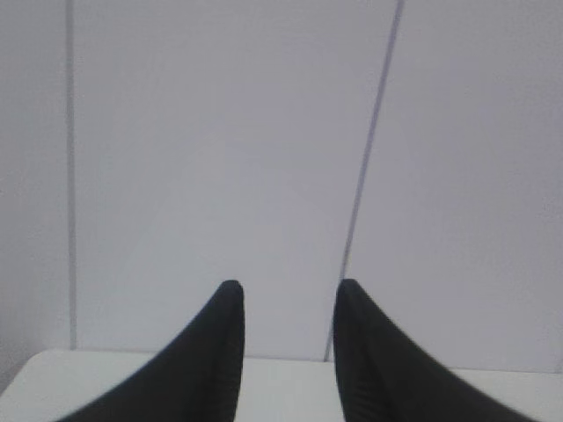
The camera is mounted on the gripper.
### Could you estimate how far pixel (20, 179) is from the camera?
49.5 cm

### Quick check: how far is pixel (310, 61) from the panelled grey wall at (220, 158)?
15.1 cm

### Based on this photo, what's the distance between pixel (413, 367) and pixel (134, 226)?
49.6 cm

### What distance is there between pixel (131, 43) and pixel (217, 328)?
43.9 cm

### What distance is pixel (131, 43) from the camera at?
45.9 cm

